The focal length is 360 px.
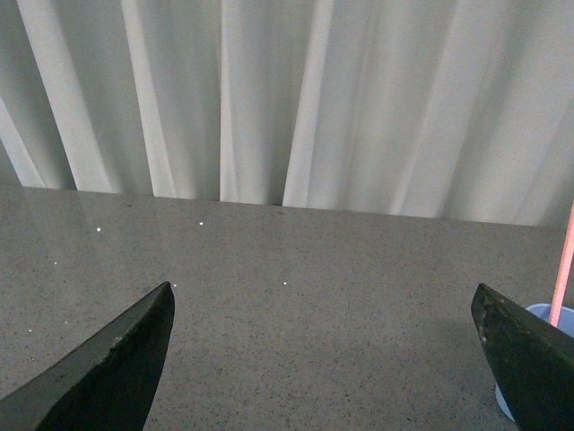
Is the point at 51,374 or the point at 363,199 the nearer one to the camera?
the point at 51,374

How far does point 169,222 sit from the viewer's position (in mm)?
614

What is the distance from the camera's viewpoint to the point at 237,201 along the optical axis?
67.7 cm

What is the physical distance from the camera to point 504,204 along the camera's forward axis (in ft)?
2.091

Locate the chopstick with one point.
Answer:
(564, 270)

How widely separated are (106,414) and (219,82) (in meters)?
0.567

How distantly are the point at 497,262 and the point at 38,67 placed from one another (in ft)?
2.552

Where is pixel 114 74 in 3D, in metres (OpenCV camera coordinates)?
(-0.282, -0.238, 0.580)

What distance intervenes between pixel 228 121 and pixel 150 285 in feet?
0.910

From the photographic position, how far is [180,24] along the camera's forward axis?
1.722ft

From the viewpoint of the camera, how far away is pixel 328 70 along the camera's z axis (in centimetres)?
52.0

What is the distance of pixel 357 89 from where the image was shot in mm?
555

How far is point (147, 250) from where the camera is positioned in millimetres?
547

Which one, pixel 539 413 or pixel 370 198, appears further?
pixel 370 198

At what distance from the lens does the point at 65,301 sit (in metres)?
0.453

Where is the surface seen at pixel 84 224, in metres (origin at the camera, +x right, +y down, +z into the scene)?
(-0.341, 0.007, 0.600)

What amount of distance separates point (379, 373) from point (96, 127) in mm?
578

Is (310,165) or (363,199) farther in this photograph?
(363,199)
